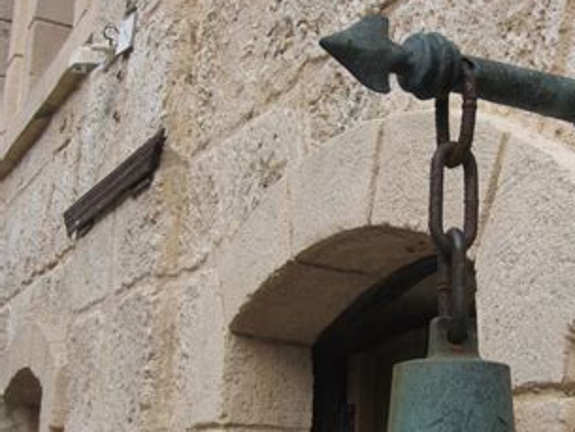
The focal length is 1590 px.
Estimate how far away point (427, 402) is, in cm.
140.1
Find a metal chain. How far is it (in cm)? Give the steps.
Pixel: (468, 232)
Edge pixels: (453, 342), (464, 63)
Apparent span = sqrt((464 - 453)^2 + (342 - 63)^2) = 279 px
Physical span ≈ 23.7 cm
Depth = focal length * physical span / apparent span = 1590 * 23.7 / 279 = 135.1 cm
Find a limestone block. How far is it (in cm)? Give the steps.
Pixel: (545, 263)
Edge pixels: (540, 382), (553, 146)
Apparent span = sqrt((553 - 540)^2 + (382 - 146)^2) = 236 px
Physical span ≈ 25.7 cm
Depth = focal length * physical span / apparent span = 1590 * 25.7 / 236 = 173.1 cm
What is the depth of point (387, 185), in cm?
204.3
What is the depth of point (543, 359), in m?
1.70
